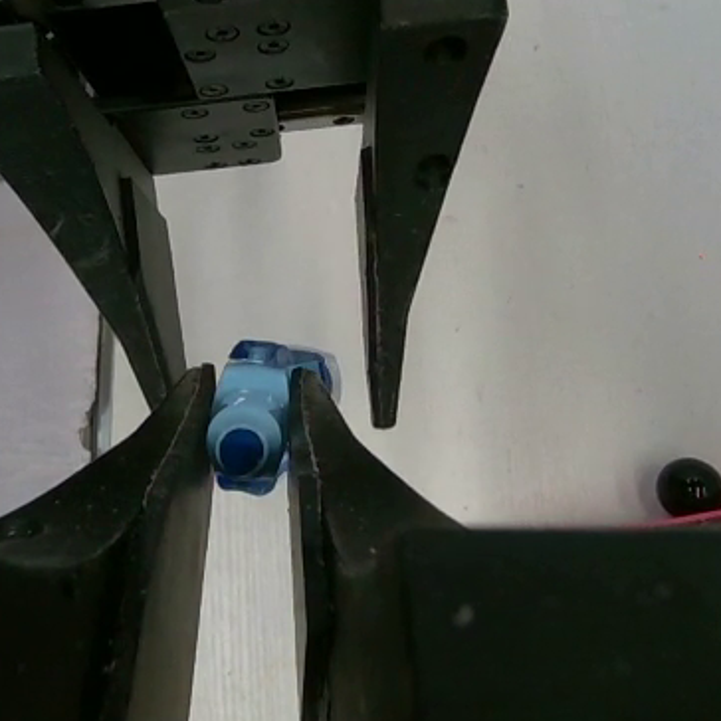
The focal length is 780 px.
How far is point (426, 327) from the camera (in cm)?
43.7
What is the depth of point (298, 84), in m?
0.172
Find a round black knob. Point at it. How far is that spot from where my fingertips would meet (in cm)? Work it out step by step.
Where the fingertips would meet: pixel (254, 387), depth ≈ 14.9 cm
Round black knob: pixel (690, 486), depth ≈ 36.0 cm
Ahead = object depth - fingertip depth = 36.0 - 14.9 = 21.1 cm
Right of the fingertips ≈ 19.4 cm
Down from the fingertips ≈ 7.0 cm
Total distance = √(ahead² + right² + down²) = √(21.1² + 19.4² + 7.0²) = 29.5 cm
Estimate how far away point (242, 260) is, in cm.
46.6
